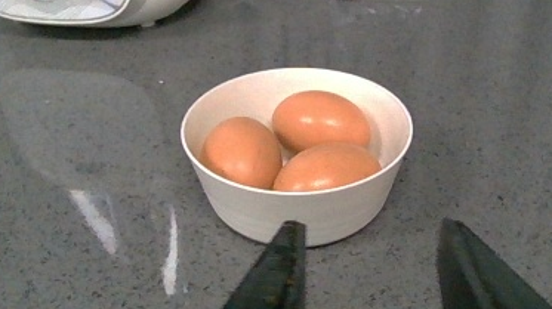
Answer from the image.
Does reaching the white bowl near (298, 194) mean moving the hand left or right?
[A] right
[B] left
[B] left

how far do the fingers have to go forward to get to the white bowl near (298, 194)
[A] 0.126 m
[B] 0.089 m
[A] 0.126 m

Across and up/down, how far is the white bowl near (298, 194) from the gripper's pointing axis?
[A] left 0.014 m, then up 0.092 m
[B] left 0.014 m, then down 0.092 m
[B] left 0.014 m, then down 0.092 m

